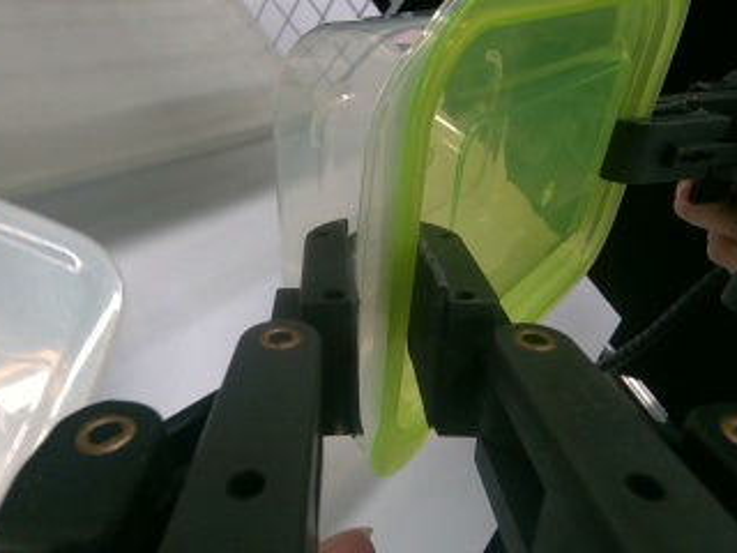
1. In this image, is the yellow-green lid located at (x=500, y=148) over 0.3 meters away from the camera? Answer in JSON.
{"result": false}
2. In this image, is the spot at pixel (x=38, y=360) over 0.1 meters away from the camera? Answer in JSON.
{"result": true}
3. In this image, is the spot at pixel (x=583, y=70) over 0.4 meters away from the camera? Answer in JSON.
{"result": false}
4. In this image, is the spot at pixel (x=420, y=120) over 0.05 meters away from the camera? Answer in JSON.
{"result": true}
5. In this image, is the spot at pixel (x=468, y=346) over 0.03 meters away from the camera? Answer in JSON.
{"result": true}
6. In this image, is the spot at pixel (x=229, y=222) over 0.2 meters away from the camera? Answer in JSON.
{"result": true}
